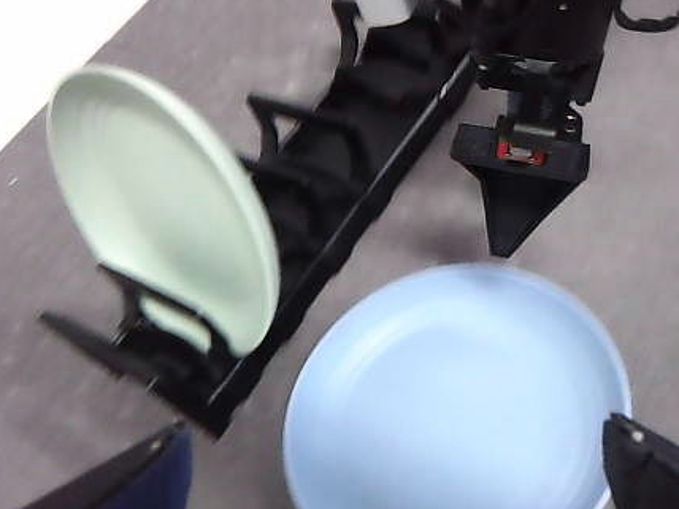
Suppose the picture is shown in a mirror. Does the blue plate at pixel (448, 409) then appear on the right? No.
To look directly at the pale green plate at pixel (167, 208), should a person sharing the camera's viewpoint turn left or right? Left.
